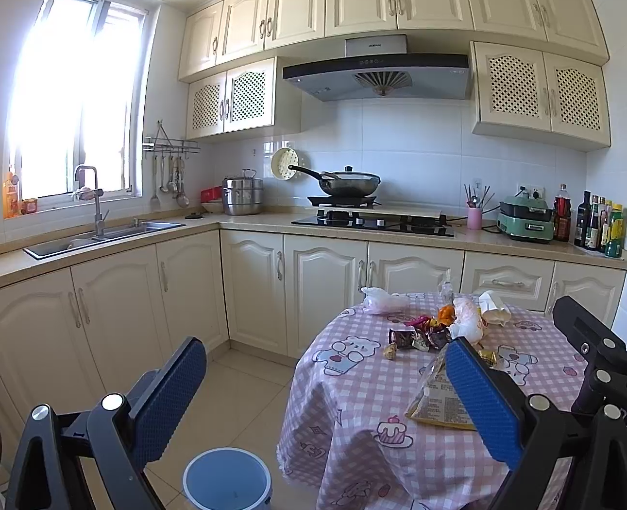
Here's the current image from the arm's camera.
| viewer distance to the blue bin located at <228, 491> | 0.727 metres. |
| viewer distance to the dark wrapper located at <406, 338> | 0.524 metres. |
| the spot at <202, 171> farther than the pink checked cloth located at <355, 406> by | 1.726 metres. |
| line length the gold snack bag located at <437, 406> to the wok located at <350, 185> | 1.256 metres. |
